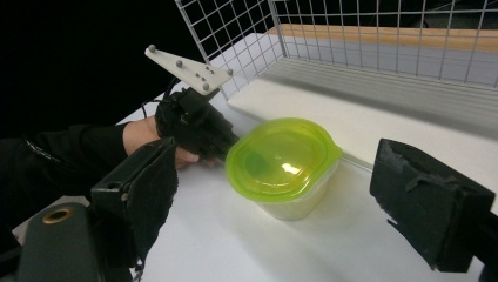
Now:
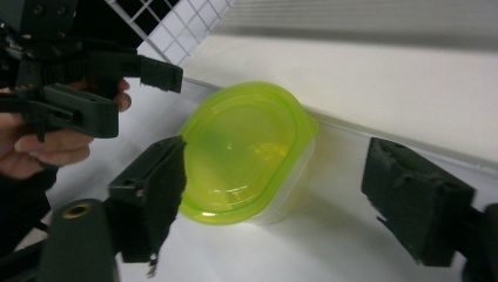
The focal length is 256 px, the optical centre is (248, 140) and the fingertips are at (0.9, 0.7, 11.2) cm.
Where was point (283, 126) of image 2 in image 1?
[315, 152]
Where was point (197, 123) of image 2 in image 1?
[252, 139]
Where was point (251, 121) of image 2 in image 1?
[292, 144]
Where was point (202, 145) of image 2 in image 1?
[253, 153]
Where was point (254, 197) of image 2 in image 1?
[284, 192]
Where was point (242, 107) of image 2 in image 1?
[287, 134]
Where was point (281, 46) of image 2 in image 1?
[315, 99]
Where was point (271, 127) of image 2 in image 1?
[307, 150]
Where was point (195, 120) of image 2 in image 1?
[250, 136]
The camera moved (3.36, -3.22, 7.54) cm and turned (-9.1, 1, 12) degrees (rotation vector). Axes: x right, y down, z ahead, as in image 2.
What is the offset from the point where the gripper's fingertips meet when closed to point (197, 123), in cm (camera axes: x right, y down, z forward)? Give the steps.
Match in image 1: (252, 139)
Lens distortion: small
Without the rotation = (252, 139) rotated by (9.1, -1, -12) degrees = (243, 98)
Parallax in x = 243 - 197 = 46 px
Pixels from centre = 243 - 248 = -5 px
Depth = (focal length * move right - pixels from centre * move ahead) / parallax = (256 * 3.36 - (-5) * 7.54) / 46 = (860.16 - (-37.7)) / 46 = 897.86 / 46 = 19.5 cm
Right of the camera = (x - centre x) * depth / focal length = (197 - 248) * 19.5 / 256 = -3.9 cm
Down from the camera = (y - centre y) * depth / focal length = (123 - 140) * 19.5 / 256 = -1.3 cm
From the fingertips = (right, down, depth) - fingertips = (-3.9, -1.3, 19.5) - (0.9, 0.7, 11.2) = (-4.8, -2.0, 8.3) cm
Between the fingers? no
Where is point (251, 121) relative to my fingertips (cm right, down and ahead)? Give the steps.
Match in image 1: (292, 144)
Lens distortion: small
Without the rotation = (292, 144) rotated by (9.1, -1, -12) degrees = (284, 95)
Parallax in x = 284 - 251 = 33 px
Pixels from centre = 284 - 248 = 36 px
Depth = (focal length * move right - pixels from centre * move ahead) / parallax = (256 * 3.36 - 36 * 7.54) / 33 = (860.16 - 271.44) / 33 = 588.72 / 33 = 17.8 cm
Right of the camera = (x - centre x) * depth / focal length = (251 - 248) * 17.8 / 256 = 0.2 cm
Down from the camera = (y - centre y) * depth / focal length = (121 - 140) * 17.8 / 256 = -1.3 cm
From the fingertips = (right, down, depth) - fingertips = (0.2, -1.3, 17.8) - (0.9, 0.7, 11.2) = (-0.7, -2.0, 6.6) cm
Between the fingers? no
